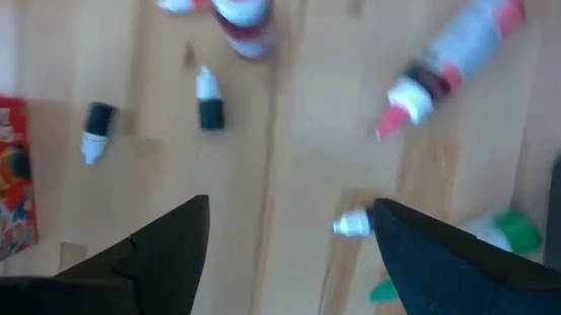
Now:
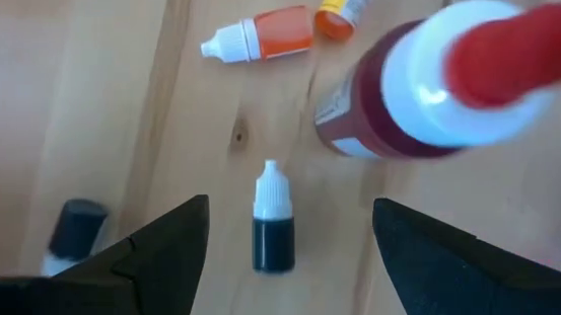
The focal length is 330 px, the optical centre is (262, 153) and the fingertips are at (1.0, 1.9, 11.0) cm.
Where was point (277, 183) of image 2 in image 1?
[209, 77]
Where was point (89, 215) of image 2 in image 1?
[103, 106]
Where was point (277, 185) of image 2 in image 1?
[209, 78]
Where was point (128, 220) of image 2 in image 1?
[128, 113]
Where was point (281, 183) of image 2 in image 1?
[212, 77]
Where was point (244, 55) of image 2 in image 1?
[185, 5]
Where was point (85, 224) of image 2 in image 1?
[102, 111]
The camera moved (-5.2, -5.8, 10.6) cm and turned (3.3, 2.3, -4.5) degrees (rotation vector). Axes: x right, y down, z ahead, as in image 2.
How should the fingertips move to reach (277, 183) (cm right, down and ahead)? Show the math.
Same point in image 1: (209, 77)
Lens distortion: small
Corrected for the turn = (209, 77) rotated by (-3.3, -2.3, 4.5) degrees = (201, 92)
Disparity in y = 92 − 183 = -91 px
Pixels from centre = 92 − 153 = -61 px
Depth = (focal length × move down − pixels from centre × move ahead) / disparity = (330 × (-5.8) − (-61) × 10.6) / (-91) = (-1914 − (-646.6)) / (-91) = -1267.4 / (-91) = 13.9 cm
Right of the camera = (x − centre x) × depth / focal length = (277 − 262) × 13.9 / 330 = 0.6 cm
Down from the camera = (y − centre y) × depth / focal length = (183 − 153) × 13.9 / 330 = 1.3 cm
From the fingertips = (right, down, depth) − fingertips = (0.6, 1.3, 13.9) − (1.0, 1.9, 11.0) = (-0.4, -0.6, 2.9) cm
If I closed now, would that point be between the fingertips? no
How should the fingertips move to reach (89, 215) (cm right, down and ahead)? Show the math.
Same point in image 1: (103, 106)
Lens distortion: small
Corrected for the turn = (103, 106) rotated by (-3.3, -2.3, 4.5) degrees = (91, 112)
Disparity in y = 112 − 215 = -103 px
Pixels from centre = 112 − 153 = -41 px
Depth = (focal length × move down − pixels from centre × move ahead) / disparity = (330 × (-5.8) − (-41) × 10.6) / (-103) = (-1914 − (-434.6)) / (-103) = -1479.4 / (-103) = 14.4 cm
Right of the camera = (x − centre x) × depth / focal length = (89 − 262) × 14.4 / 330 = -7.5 cm
Down from the camera = (y − centre y) × depth / focal length = (215 − 153) × 14.4 / 330 = 2.7 cm
From the fingertips = (right, down, depth) − fingertips = (-7.5, 2.7, 14.4) − (1.0, 1.9, 11.0) = (-8.5, 0.8, 3.4) cm
If I closed now, would that point be between the fingertips? no
